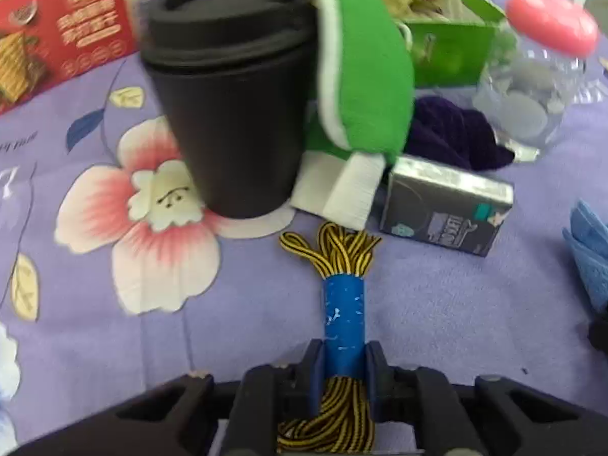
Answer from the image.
[request] In a mirrored copy of this image, which would be further right, the black lidded cup or the pink lid?
[reply] The black lidded cup
[request] From the camera's view, which side of the pink lid should I push, left or right, to slide it toward the black lidded cup?
[reply] Right
